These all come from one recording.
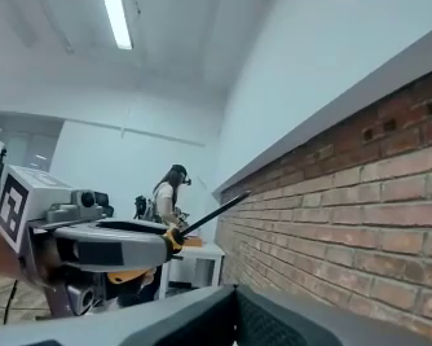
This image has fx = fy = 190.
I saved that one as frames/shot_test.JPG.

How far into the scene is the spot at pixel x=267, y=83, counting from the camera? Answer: 1.11 metres.
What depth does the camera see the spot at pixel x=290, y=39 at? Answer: 0.85 metres.
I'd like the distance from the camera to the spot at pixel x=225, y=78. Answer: 2.88 metres.
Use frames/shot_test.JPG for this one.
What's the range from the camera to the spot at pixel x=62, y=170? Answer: 2.56 metres.
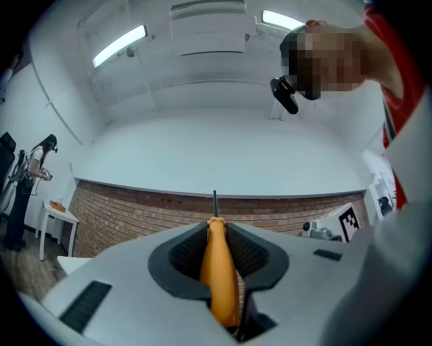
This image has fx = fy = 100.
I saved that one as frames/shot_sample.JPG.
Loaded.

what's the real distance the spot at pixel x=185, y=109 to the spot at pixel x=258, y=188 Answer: 1.88 metres.
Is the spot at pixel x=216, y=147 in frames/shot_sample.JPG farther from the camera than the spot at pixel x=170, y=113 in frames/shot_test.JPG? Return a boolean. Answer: False
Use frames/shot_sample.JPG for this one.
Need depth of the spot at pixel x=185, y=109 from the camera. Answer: 1.73 metres.
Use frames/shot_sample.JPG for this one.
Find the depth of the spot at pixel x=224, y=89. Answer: 1.48 metres.
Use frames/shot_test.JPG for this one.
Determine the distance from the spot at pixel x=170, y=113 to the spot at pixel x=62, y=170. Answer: 1.83 metres.
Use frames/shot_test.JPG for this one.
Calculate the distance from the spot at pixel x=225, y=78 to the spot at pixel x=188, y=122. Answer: 0.89 metres.
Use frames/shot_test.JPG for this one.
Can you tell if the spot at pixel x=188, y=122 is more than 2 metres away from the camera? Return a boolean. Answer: True
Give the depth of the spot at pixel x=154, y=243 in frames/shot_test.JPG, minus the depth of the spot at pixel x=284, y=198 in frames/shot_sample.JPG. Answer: -0.76 metres.
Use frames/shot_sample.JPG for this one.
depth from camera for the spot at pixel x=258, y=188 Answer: 0.86 metres.
